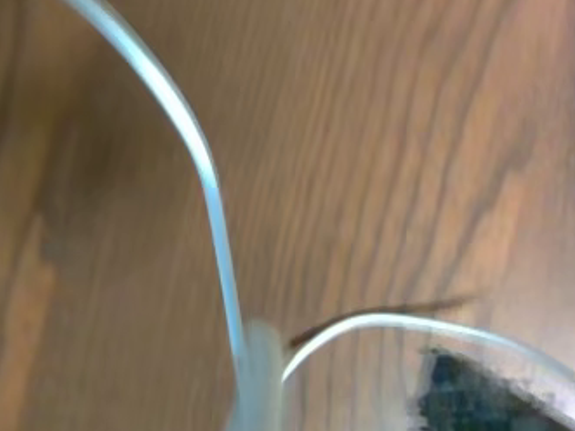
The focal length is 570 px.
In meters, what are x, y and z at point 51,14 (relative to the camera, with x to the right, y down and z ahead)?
(-0.113, -0.097, 0.256)

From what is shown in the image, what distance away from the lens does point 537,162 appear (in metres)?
0.245

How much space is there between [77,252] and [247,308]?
3.22 inches

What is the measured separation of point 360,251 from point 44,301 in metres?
0.143

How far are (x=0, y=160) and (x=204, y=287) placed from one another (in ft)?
0.381

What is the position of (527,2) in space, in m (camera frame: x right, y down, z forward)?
(0.095, -0.086, 0.250)

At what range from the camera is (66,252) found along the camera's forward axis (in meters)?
0.247

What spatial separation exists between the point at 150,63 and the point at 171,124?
3.1 cm

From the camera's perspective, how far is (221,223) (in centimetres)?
24.5

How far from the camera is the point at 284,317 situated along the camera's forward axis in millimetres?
242

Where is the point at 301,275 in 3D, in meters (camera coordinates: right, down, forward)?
(0.005, 0.025, 0.243)

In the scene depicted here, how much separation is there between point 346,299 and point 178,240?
76 mm

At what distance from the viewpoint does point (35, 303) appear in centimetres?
24.5

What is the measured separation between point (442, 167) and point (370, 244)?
0.042m

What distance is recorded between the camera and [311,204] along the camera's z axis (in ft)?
0.806

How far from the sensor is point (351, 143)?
0.247m

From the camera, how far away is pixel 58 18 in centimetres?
25.6

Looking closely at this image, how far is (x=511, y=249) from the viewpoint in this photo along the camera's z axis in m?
0.242
